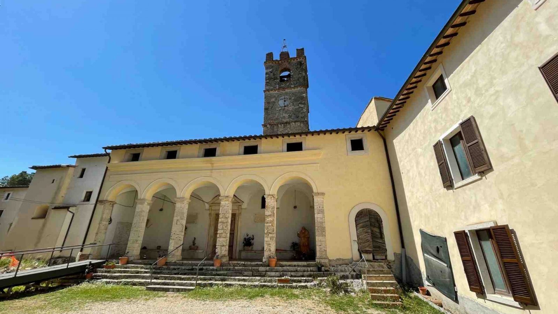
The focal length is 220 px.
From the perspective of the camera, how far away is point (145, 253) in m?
14.4

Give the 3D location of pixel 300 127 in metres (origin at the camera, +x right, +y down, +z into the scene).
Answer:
(2.14, -2.93, 22.05)

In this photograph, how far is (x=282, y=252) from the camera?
43.0 ft

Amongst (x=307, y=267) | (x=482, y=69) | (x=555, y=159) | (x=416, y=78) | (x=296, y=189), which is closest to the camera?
(x=555, y=159)

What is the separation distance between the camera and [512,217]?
15.4ft

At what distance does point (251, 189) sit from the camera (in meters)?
14.5

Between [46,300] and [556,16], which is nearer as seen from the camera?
[556,16]

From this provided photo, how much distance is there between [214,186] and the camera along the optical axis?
14.4 metres

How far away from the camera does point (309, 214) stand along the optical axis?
13.9 m

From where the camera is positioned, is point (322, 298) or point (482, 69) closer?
point (482, 69)

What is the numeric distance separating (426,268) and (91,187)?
18135 millimetres

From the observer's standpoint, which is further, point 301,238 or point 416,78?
point 301,238

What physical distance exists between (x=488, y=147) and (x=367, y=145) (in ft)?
21.2

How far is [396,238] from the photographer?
9.95 m

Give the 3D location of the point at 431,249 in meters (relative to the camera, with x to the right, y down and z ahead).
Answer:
(5.17, 3.12, 7.48)

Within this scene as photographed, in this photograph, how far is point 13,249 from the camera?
13.0 m

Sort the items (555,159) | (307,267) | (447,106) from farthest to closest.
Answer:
(307,267) > (447,106) > (555,159)

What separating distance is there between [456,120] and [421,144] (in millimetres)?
2020

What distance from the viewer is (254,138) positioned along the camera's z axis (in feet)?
41.9

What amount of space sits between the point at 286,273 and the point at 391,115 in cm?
854

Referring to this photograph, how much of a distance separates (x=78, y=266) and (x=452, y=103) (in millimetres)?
15978

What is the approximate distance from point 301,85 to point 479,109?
19789 millimetres

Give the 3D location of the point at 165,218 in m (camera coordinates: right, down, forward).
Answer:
(-7.78, 4.23, 15.12)
